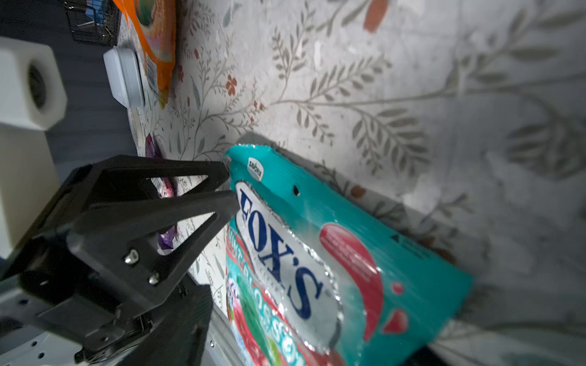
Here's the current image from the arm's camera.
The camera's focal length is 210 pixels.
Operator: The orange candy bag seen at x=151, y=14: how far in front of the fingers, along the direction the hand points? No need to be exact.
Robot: 13cm
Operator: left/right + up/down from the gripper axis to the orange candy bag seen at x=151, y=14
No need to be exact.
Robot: 11cm left, then 12cm up
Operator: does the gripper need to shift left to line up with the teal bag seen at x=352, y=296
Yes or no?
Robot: no
